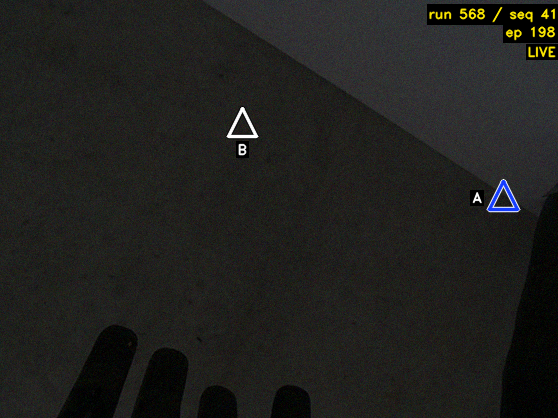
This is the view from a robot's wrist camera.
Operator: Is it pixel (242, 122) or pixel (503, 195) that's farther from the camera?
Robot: Pixel (503, 195)
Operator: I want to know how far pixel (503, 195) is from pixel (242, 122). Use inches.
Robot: About 19.1 inches
